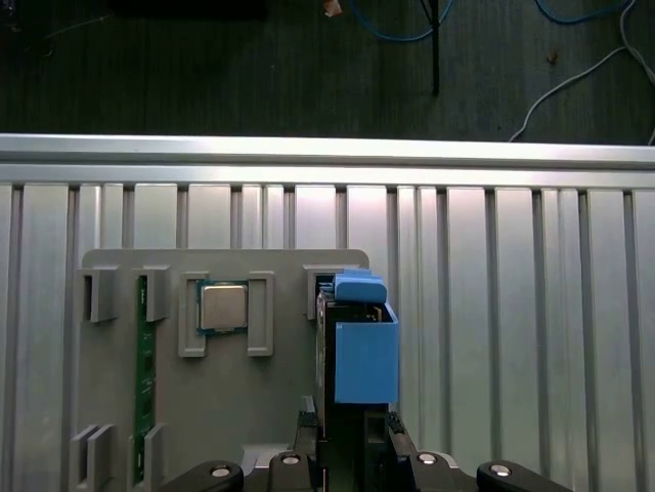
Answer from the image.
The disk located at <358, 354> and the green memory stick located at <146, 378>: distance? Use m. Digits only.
0.203
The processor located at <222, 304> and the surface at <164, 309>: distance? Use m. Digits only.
0.041
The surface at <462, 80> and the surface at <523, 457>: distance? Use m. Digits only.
1.108
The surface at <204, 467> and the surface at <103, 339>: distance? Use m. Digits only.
0.218
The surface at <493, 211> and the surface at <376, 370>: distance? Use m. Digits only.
0.242
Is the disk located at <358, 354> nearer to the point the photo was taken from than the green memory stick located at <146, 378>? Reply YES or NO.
YES
